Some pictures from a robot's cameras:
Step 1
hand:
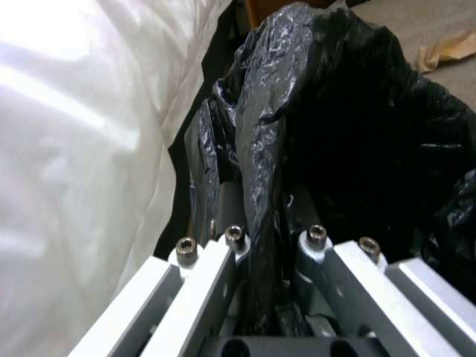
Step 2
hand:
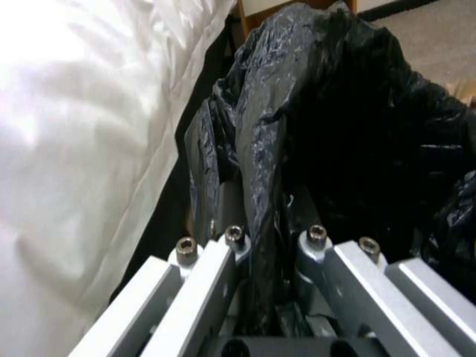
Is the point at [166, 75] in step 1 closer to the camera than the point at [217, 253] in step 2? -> No
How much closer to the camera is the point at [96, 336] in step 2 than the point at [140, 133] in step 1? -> 197 millimetres
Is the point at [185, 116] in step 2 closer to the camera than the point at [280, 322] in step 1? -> No
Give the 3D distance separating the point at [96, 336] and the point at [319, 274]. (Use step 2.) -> Around 71 millimetres
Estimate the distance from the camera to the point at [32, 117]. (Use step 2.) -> Around 174 millimetres
